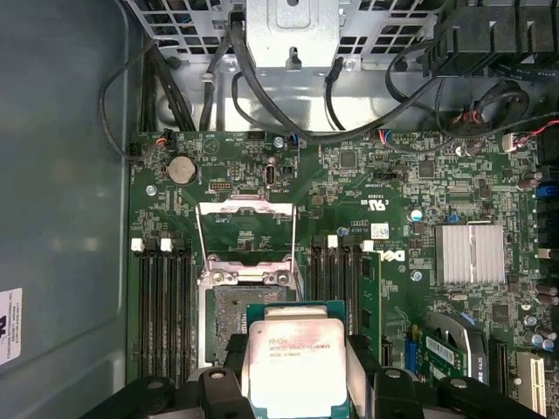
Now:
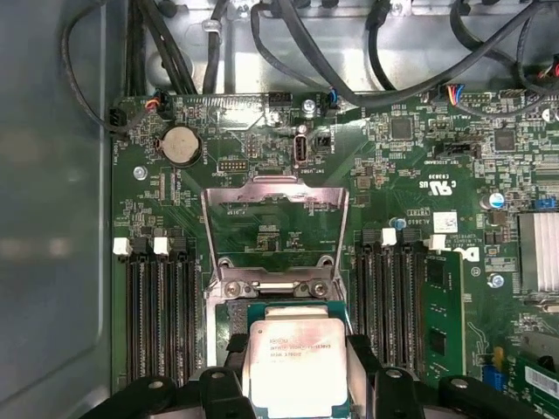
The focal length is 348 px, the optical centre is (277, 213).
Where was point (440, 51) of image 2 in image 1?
[382, 98]
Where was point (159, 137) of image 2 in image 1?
[165, 163]
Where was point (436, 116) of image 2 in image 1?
[375, 150]
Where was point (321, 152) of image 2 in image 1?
[287, 177]
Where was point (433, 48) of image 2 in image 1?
[377, 95]
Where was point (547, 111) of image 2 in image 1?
[459, 148]
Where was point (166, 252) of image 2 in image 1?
[169, 250]
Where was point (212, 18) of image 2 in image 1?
[208, 71]
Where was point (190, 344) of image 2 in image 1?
[186, 318]
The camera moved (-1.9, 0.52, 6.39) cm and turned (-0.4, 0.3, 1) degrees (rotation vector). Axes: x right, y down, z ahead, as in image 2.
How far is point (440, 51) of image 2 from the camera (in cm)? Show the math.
Same point in image 1: (382, 98)
Lens distortion: small
Corrected for the turn = (382, 98) rotated by (0.4, -0.3, -1) degrees = (378, 94)
Parallax in x = 378 - 440 = -62 px
Pixels from centre = 378 - 277 = 101 px
Depth = (focal length × move right - pixels from centre × move ahead) / parallax = (348 × (-1.9) - 101 × 6.39) / (-62) = (-661.2 - 645.39) / (-62) = -1306.59 / (-62) = 21.1 cm
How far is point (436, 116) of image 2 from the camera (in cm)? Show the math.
Same point in image 1: (375, 150)
Lens distortion: small
Corrected for the turn = (375, 150) rotated by (0.4, -0.3, -1) degrees = (372, 146)
Parallax in x = 372 - 436 = -64 px
Pixels from centre = 372 - 277 = 95 px
Depth = (focal length × move right - pixels from centre × move ahead) / parallax = (348 × (-1.9) - 95 × 6.39) / (-64) = (-661.2 - 607.05) / (-64) = -1268.25 / (-64) = 19.8 cm
